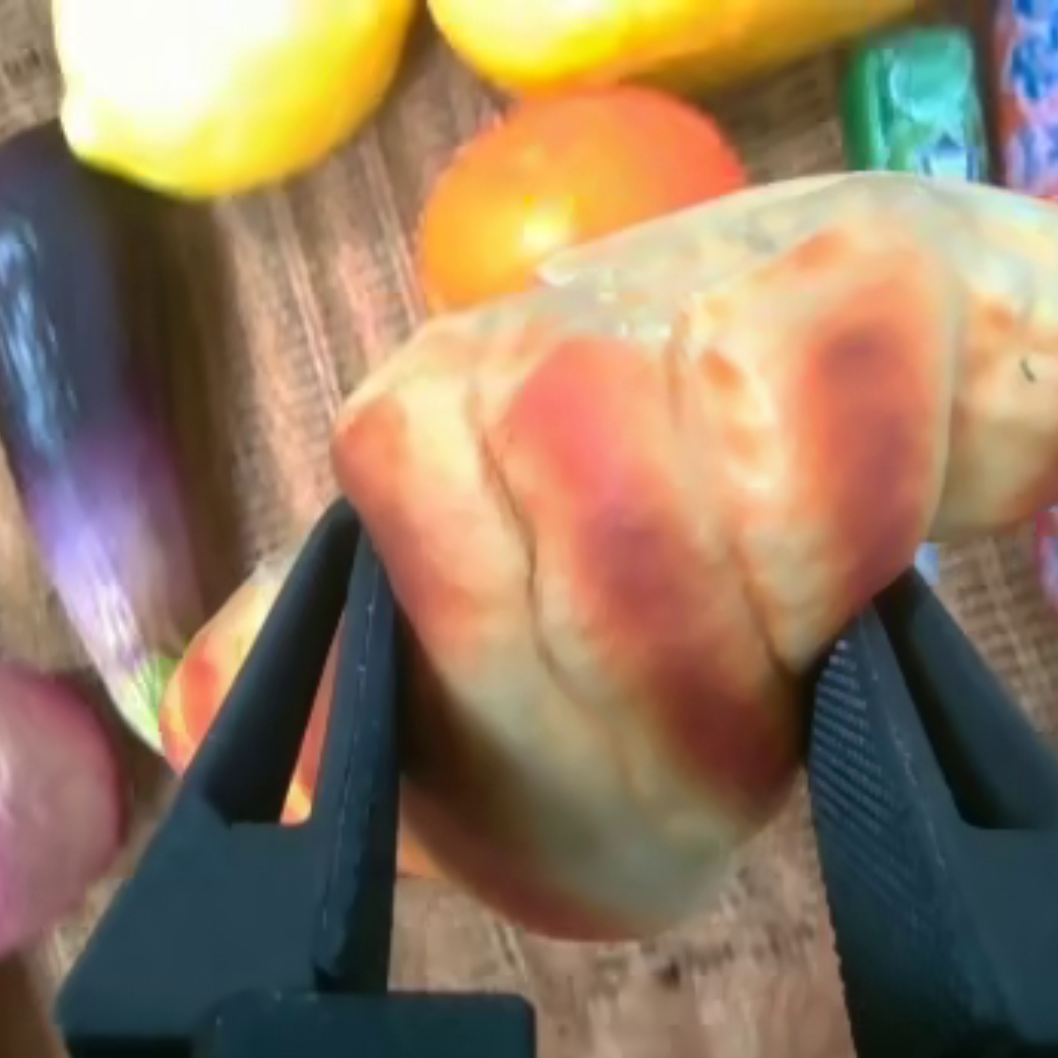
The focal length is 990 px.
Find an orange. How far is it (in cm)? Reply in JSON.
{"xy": [571, 184], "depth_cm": 18.6}
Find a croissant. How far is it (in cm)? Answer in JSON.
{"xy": [751, 522], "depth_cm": 8.7}
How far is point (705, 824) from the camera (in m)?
0.105
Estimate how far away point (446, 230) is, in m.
0.199
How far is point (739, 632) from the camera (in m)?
0.093
